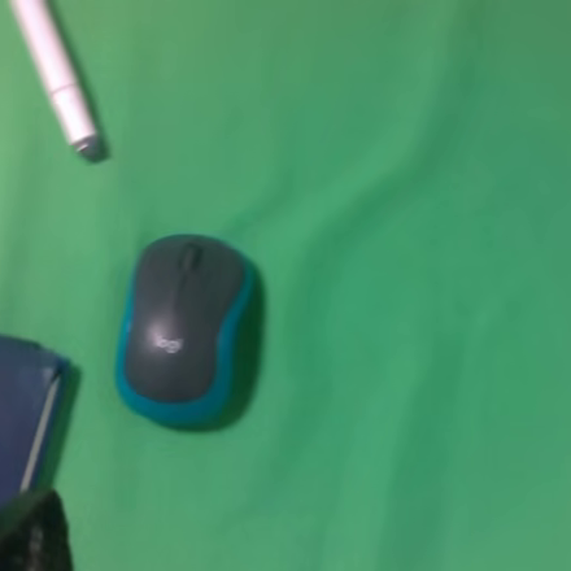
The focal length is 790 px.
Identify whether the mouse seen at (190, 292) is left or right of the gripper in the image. left
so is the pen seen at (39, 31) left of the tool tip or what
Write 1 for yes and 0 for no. 1
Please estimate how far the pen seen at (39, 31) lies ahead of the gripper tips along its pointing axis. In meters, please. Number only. 0.38
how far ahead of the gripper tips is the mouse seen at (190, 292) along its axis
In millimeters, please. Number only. 261
